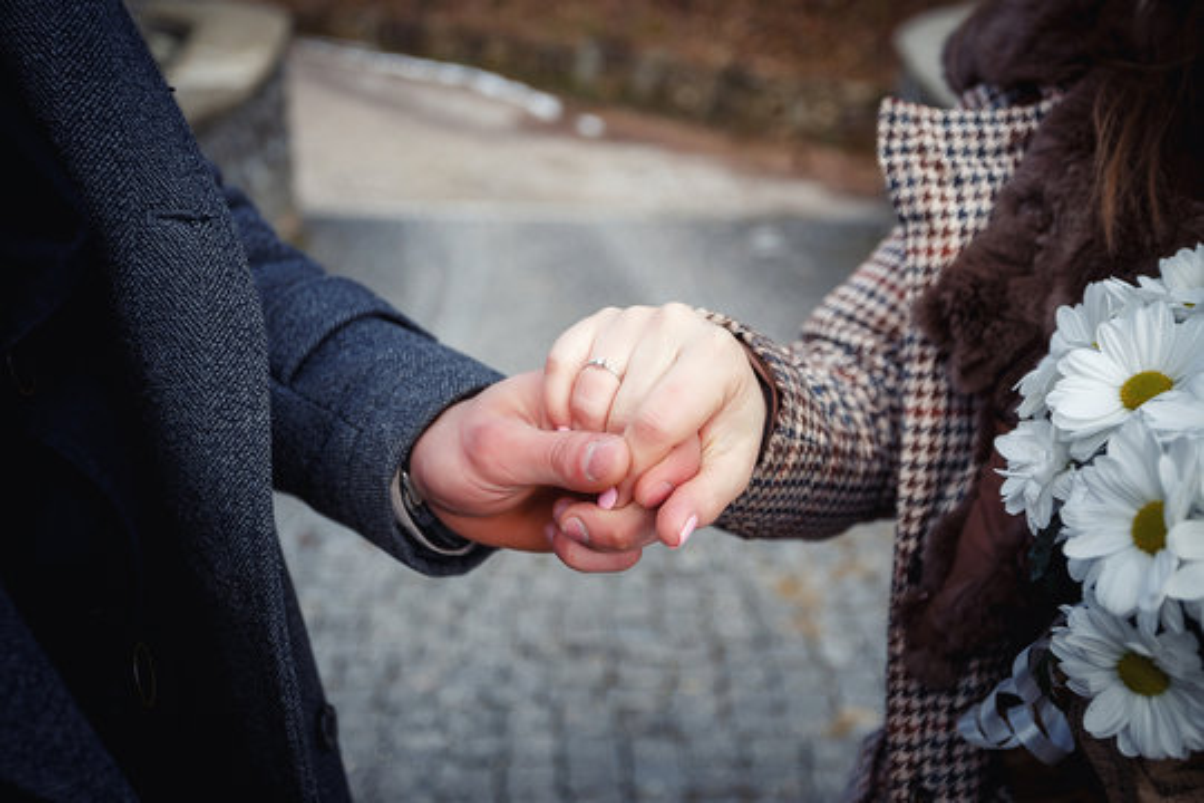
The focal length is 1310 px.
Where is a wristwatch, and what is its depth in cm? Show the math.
Position in the image: (424, 520)
Edge pixels: (391, 485), (458, 556)
Size in the image = √((458 − 391)² + (556 − 485)²) = 98 px
Real size ≈ 4.7 cm
Distance = focal length × real size ÷ size in the image = 1310 × 4.7 ÷ 98 = 62.8 cm
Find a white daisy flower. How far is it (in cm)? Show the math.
Position in the image: (1127, 525)
Edge pixels: (1122, 614), (1131, 422)
Size in the image = √((1131 − 1122)² + (614 − 422)²) = 192 px
Real size ≈ 6.4 cm
Distance = focal length × real size ÷ size in the image = 1310 × 6.4 ÷ 192 = 43.7 cm
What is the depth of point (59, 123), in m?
0.499
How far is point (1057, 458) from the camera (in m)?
0.482
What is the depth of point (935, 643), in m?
0.597
